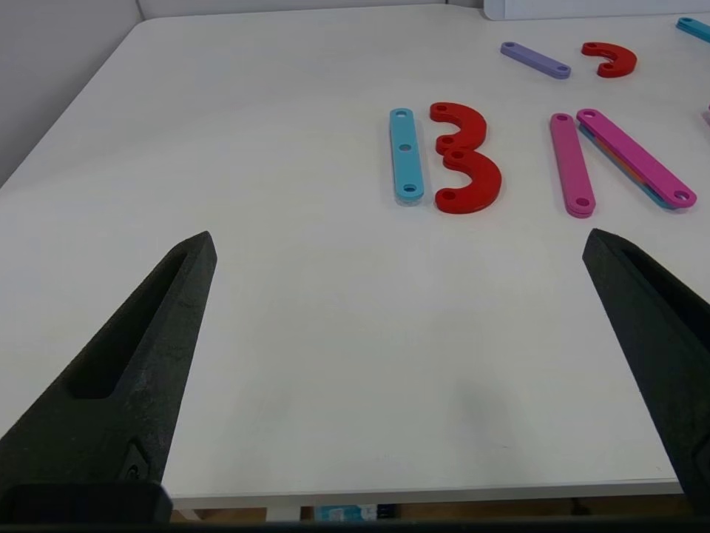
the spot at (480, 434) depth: 22 cm
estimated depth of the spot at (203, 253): 11 cm
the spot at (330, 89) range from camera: 44 cm
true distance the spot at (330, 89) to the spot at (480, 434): 34 cm
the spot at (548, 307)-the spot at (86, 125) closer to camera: the spot at (548, 307)
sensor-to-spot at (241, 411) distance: 24 cm
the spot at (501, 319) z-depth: 26 cm
